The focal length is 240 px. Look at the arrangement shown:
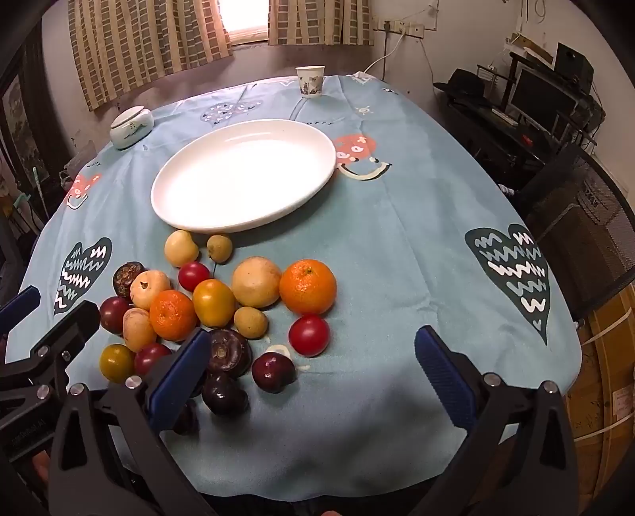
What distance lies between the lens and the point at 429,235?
245 mm

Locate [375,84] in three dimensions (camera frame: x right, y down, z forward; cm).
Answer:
(17.3, -49.9, 54.7)

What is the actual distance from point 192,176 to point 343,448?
0.383 meters

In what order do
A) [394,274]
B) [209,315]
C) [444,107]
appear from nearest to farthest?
[209,315] < [394,274] < [444,107]

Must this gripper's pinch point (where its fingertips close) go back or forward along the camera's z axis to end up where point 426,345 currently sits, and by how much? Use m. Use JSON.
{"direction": "back", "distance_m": 0.035}

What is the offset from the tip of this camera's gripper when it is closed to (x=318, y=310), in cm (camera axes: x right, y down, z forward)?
(0.2, 0.3, 5.7)

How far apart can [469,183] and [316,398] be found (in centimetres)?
33.9

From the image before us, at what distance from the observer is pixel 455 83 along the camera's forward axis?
82.3 centimetres

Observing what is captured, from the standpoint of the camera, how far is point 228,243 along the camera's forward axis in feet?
0.757

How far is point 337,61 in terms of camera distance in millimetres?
916

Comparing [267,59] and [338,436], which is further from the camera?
[267,59]

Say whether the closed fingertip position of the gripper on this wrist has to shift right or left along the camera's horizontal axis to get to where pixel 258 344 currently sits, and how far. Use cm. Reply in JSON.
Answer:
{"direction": "left", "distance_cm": 4.7}

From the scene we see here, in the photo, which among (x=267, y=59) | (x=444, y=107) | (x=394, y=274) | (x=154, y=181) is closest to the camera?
(x=394, y=274)

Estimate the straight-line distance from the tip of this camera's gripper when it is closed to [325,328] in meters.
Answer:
0.050

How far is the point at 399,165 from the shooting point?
1.043 feet

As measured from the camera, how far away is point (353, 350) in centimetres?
18.3

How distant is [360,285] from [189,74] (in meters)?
1.333

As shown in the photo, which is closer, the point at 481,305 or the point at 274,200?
the point at 481,305

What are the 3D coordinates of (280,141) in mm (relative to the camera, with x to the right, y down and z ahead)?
(-55, -189, 357)

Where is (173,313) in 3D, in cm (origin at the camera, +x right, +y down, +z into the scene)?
(-11.7, 4.4, 17.5)

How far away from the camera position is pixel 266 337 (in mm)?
194

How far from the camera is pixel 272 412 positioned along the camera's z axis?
0.507ft

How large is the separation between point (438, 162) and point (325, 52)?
1.037 meters

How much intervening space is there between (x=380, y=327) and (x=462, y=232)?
156 mm

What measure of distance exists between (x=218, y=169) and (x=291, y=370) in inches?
11.86

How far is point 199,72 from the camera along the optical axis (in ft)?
2.790

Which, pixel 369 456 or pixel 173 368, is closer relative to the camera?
pixel 173 368
